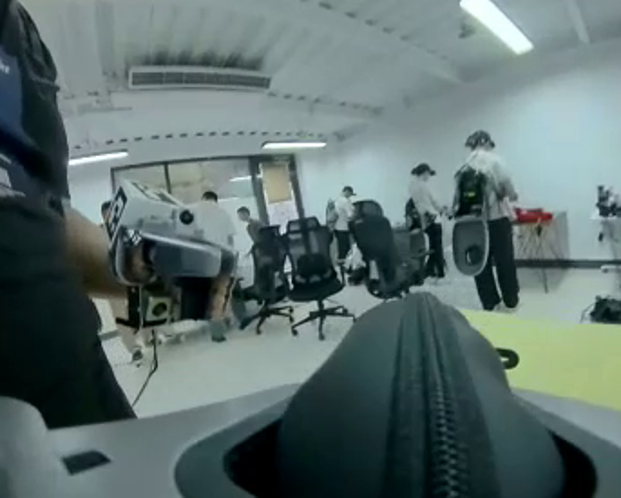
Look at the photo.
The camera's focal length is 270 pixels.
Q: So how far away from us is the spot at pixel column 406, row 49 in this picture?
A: Estimated at 2553 mm.
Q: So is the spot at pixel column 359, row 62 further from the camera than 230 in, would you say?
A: no
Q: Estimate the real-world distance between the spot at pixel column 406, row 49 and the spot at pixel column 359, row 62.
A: Just about 680 mm.
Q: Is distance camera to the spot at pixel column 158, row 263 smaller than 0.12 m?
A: no
